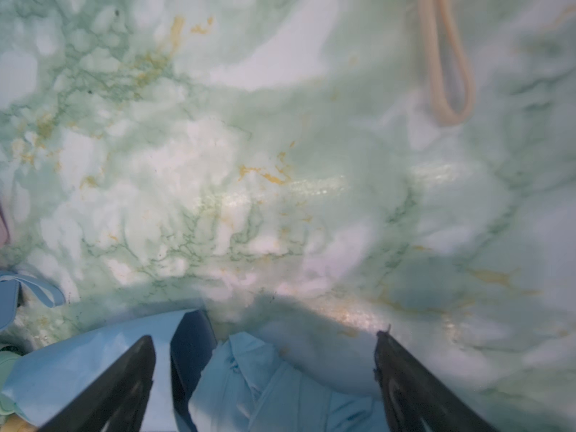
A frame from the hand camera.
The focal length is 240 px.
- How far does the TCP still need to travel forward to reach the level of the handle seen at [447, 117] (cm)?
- around 3.3cm
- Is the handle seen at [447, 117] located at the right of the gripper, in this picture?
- yes
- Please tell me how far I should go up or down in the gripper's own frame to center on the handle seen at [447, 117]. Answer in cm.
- up by 7.7cm
